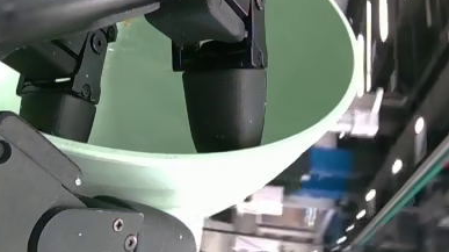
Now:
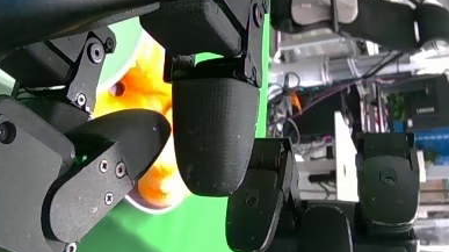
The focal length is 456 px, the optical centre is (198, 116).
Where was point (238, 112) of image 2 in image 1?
moved
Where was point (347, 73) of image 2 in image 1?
hidden
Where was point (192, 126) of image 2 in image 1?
moved
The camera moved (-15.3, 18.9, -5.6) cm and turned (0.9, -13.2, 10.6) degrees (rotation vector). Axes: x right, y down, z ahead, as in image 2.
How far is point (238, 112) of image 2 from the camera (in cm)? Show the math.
Same point in image 1: it moved, so can't triangulate
Estimated depth: about 14.0 cm
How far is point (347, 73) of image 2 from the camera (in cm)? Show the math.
Same point in image 1: hidden, so can't triangulate
Estimated depth: about 267.3 cm
